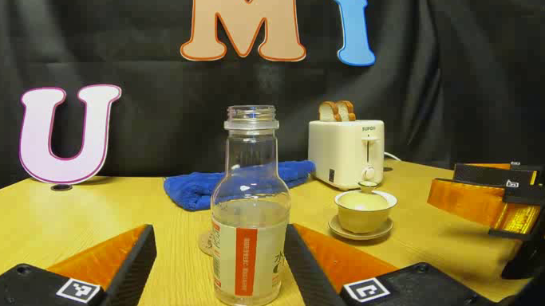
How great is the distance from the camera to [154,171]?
1.971 ft

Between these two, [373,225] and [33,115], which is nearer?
[373,225]

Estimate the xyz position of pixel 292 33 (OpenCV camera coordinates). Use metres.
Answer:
(0.068, -0.364, 0.624)

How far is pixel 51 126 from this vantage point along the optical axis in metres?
0.443

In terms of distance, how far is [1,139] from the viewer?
40.4cm

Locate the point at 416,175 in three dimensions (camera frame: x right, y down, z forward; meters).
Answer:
(0.378, 0.078, 0.586)

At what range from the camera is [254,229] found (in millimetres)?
159

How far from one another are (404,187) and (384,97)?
0.402 meters

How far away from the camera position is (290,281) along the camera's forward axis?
0.217m

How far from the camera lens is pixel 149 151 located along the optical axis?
582 millimetres

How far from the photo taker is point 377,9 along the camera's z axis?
27.88 inches

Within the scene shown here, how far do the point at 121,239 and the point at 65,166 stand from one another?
0.518m

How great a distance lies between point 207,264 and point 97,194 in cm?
33.6

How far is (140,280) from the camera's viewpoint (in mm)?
98

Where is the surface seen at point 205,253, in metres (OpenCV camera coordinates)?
(-0.071, 0.135, 0.269)

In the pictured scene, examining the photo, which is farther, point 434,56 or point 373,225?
point 434,56

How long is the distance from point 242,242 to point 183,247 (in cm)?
15.7

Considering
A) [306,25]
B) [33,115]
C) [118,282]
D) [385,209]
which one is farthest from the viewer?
[306,25]

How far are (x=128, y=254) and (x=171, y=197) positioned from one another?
14.37 inches

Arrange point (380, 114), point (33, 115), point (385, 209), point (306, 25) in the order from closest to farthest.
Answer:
1. point (385, 209)
2. point (33, 115)
3. point (306, 25)
4. point (380, 114)

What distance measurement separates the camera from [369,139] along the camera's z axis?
48.9cm

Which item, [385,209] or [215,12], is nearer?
[385,209]

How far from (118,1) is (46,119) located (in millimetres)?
394
